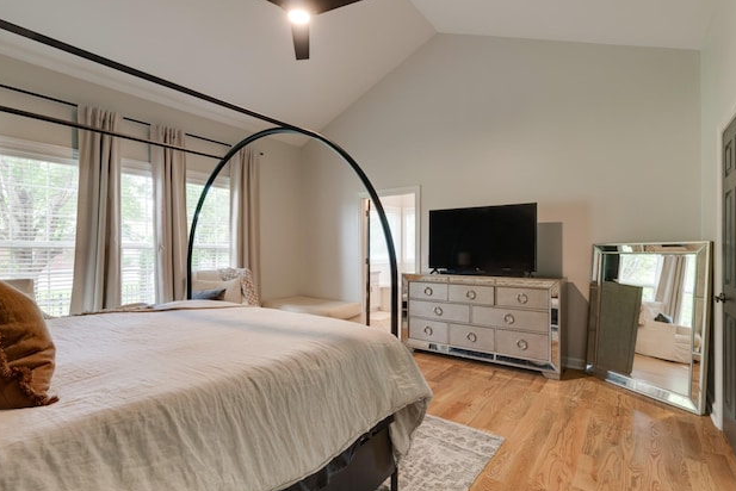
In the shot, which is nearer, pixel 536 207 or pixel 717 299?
pixel 717 299

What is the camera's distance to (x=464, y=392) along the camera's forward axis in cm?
307

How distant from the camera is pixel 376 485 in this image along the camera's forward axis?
159cm

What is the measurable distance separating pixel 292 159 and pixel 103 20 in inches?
116

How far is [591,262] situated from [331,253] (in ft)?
11.1

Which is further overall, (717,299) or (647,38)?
(647,38)

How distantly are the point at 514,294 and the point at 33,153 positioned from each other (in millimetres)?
4491

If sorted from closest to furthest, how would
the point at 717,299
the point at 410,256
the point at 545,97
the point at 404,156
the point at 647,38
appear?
the point at 717,299 < the point at 647,38 < the point at 545,97 < the point at 404,156 < the point at 410,256

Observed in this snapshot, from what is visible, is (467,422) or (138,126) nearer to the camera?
(467,422)

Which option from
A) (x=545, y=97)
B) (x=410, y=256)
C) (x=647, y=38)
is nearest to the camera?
(x=647, y=38)

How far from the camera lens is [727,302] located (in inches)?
91.9

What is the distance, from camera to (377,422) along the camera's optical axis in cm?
146

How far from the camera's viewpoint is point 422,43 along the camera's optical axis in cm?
460

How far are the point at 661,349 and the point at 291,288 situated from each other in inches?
176

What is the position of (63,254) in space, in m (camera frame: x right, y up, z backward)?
(-2.79, -0.08, -3.38)

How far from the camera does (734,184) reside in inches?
87.9

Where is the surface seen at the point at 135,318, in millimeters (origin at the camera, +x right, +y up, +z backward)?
(-1259, -397, -1999)

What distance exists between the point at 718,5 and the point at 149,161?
4957 mm

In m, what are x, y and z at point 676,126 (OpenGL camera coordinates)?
(2.65, 1.02, -3.16)

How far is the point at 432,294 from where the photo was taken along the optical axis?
403 centimetres

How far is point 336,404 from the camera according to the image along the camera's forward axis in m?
1.33

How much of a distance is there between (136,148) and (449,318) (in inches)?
147

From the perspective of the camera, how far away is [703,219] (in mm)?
3000
